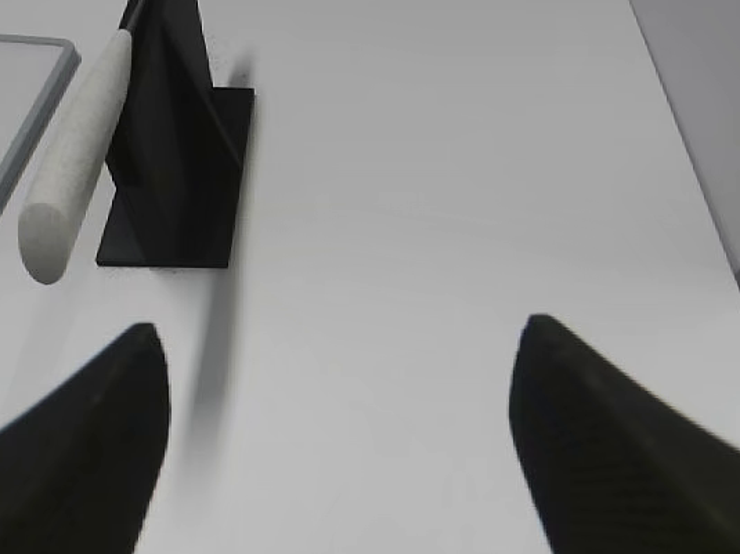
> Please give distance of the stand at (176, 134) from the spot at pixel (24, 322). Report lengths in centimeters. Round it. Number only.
14
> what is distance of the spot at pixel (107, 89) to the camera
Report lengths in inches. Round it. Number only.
11
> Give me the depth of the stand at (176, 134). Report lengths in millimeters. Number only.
394
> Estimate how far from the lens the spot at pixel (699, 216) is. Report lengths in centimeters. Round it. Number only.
45
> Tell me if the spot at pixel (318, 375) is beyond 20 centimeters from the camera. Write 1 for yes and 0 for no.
1
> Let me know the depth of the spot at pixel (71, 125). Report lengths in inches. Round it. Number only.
11
